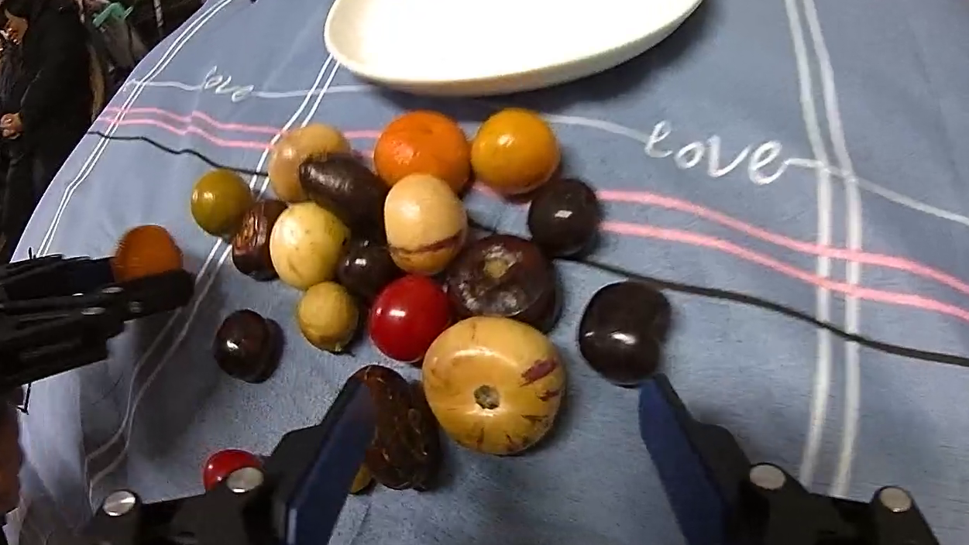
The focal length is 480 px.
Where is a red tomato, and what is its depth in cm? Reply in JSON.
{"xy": [408, 316], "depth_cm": 16.7}
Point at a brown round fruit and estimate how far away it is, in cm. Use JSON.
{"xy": [495, 375], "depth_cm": 14.0}
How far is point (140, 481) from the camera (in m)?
0.169
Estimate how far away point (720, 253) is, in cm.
17.2
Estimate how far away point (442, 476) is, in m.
0.154
